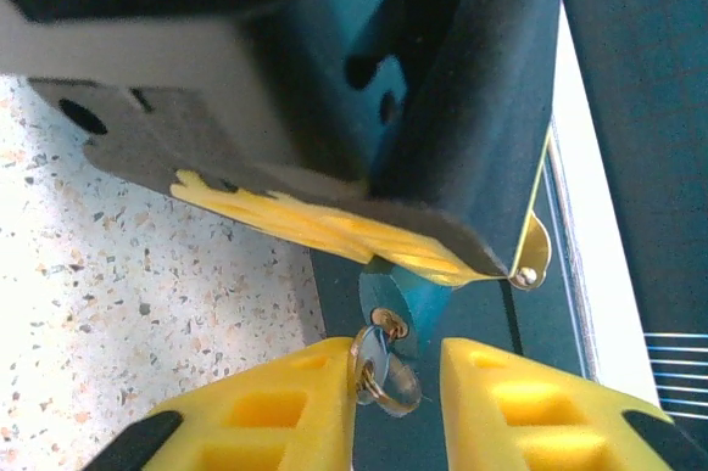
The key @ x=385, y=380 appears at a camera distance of 9.3 cm.
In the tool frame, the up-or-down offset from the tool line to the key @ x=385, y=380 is 0.4 cm down.
